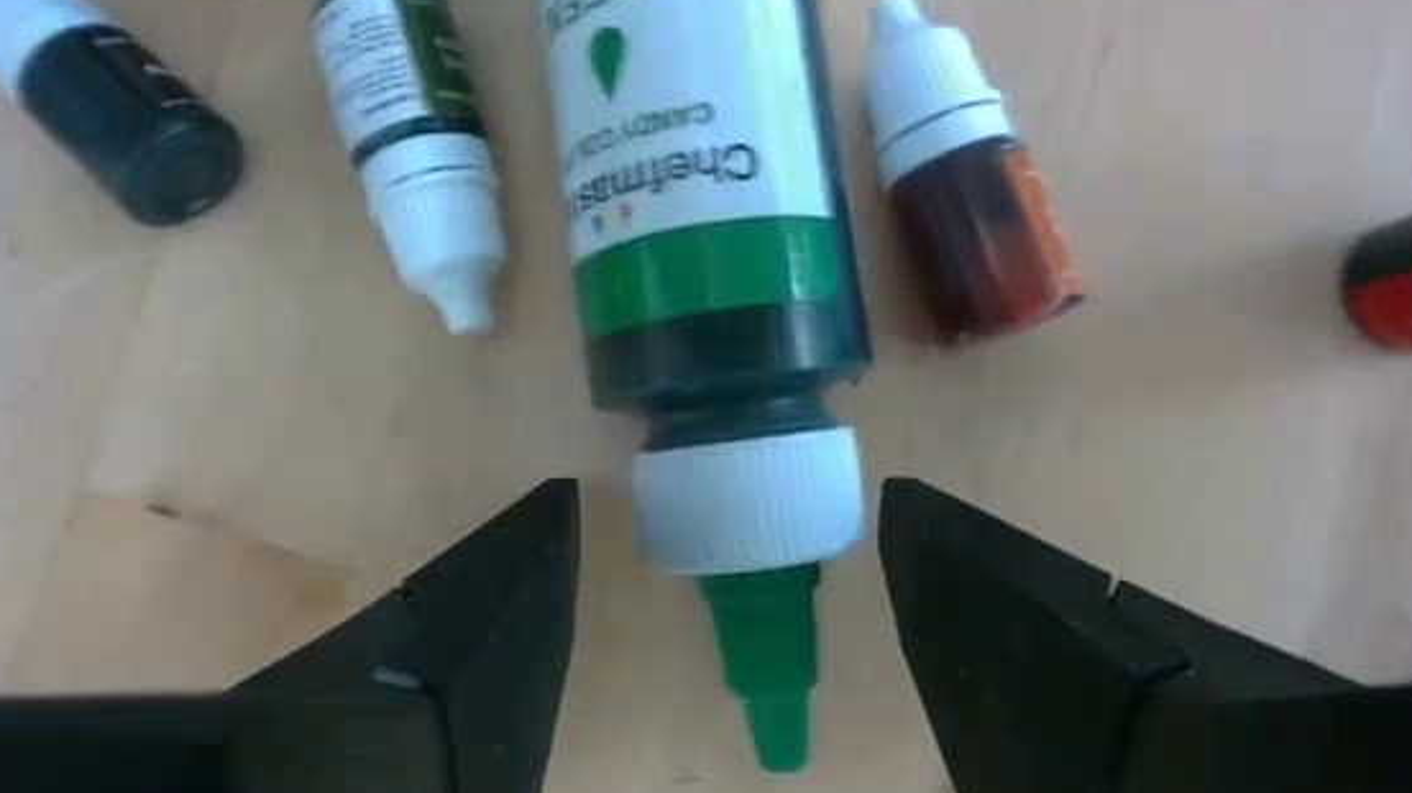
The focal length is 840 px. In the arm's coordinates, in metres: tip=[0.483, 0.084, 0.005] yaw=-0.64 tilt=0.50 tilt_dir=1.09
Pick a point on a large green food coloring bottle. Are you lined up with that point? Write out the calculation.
Large green food coloring bottle: at (699, 182)
Going straight down, the gripper lands at: (747, 526)
Offset right in the picture ≈ -0.005 m
Offset up in the picture ≈ 0.036 m
Picture right, in the arm's axes = (cos(yaw), sin(yaw)) = (cos(-0.64), sin(-0.64)) = (0.802, -0.597)
Picture up, in the arm's axes = (-sin(yaw), cos(yaw)) = (0.597, 0.802)
Move = offset right · picture right + offset up · picture up = -0.005 · (0.802, -0.597) + 0.036 · (0.597, 0.802) = (0.017, 0.032) m
New position = tip + move = (0.483, 0.084) + (0.017, 0.032) = (0.500, 0.116) m
Distance to move = √(0.017² + 0.032²) = 0.036 m
Lined up (within 0.02 m)? 0.036 ≥ 0.02, so no
